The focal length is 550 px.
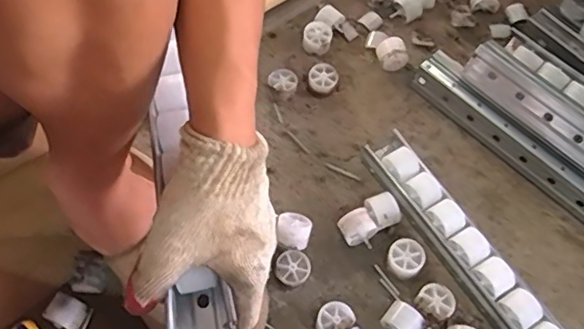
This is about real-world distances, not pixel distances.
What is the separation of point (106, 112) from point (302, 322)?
0.939ft

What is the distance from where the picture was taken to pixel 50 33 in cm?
27.5

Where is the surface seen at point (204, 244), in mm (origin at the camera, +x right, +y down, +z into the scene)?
(-55, 49, 341)

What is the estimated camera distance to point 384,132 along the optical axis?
0.640m

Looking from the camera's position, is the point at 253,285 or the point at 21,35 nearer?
the point at 21,35

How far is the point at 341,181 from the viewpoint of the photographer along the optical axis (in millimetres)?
608

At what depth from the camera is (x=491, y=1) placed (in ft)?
2.383

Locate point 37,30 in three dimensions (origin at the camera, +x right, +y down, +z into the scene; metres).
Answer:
(-0.126, -0.067, 0.272)

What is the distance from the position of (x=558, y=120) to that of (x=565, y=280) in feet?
0.541

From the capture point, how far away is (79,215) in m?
0.470

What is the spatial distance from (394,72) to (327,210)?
206 mm

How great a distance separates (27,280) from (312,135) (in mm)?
331

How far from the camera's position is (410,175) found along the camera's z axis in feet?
1.872

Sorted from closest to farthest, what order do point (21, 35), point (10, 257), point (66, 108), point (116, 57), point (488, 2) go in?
point (21, 35)
point (116, 57)
point (66, 108)
point (10, 257)
point (488, 2)

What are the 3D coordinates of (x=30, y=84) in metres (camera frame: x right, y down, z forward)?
(-0.154, -0.047, 0.323)

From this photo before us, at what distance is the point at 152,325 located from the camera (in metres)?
0.501

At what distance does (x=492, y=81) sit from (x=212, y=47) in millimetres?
379

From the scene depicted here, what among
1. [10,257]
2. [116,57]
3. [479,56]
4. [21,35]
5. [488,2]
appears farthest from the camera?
[488,2]

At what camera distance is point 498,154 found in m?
0.628

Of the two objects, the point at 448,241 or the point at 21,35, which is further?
the point at 448,241

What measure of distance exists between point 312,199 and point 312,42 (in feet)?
0.671

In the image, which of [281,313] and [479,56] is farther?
[479,56]

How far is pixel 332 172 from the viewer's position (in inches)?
24.18
